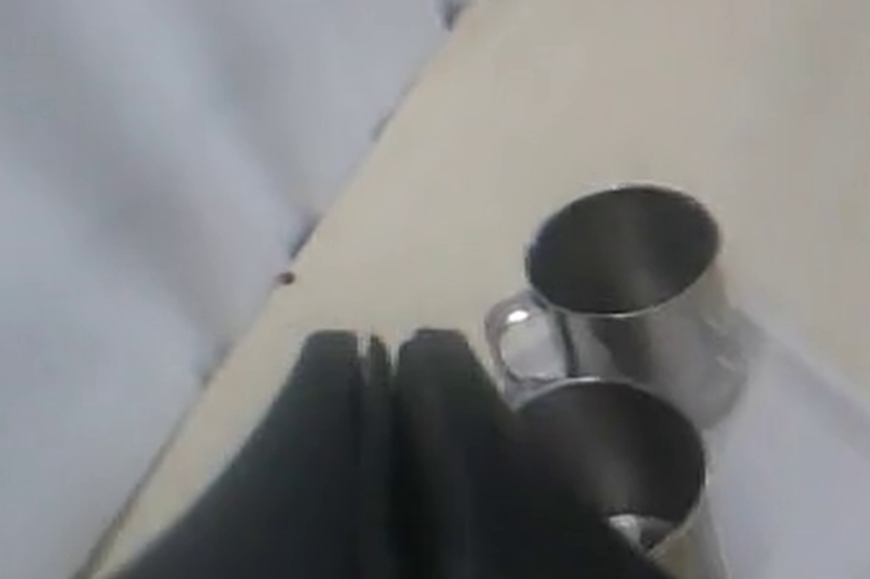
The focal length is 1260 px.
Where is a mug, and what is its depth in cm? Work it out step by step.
Position in the image: (626, 284)
Endpoints: (525, 280), (735, 317)
Size in pixels = sqrt((735 - 525)**2 + (317 - 280)**2) = 213 px
Physical size ~ 9.1 cm
Distance from the camera = focal length * physical size / size in pixels = 1260 * 9.1 / 213 = 53.8 cm
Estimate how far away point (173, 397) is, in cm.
64.9
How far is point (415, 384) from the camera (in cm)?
10.2
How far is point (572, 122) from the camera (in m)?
0.756
